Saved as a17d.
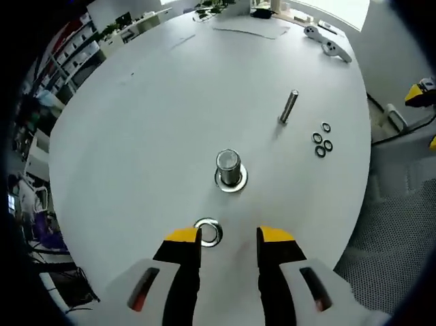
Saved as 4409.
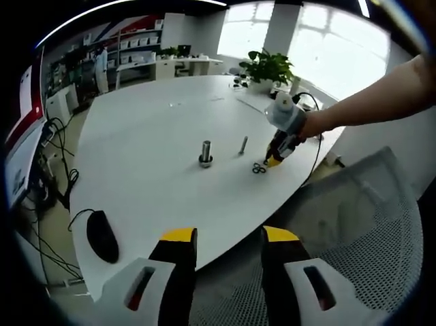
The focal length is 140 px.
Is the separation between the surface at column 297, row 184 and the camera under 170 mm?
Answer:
No
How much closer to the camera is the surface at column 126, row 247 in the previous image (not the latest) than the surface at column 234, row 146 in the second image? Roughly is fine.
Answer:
288 mm
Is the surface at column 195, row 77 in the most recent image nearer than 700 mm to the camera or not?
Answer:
No
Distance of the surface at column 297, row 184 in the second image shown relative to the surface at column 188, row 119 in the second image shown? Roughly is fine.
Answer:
Roughly 435 mm
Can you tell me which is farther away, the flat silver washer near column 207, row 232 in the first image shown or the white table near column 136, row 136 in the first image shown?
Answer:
The white table
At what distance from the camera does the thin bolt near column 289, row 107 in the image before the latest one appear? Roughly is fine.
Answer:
Roughly 158 mm
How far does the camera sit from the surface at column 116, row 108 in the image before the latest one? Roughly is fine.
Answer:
Roughly 236 mm
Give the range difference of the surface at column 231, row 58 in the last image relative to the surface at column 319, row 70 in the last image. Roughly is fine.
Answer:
Roughly 1410 mm
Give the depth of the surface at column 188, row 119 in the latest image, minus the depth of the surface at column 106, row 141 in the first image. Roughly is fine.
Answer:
299 mm
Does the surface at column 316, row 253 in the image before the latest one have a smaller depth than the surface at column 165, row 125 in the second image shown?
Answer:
Yes
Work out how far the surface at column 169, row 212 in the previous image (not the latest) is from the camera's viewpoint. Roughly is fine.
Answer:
Roughly 163 mm
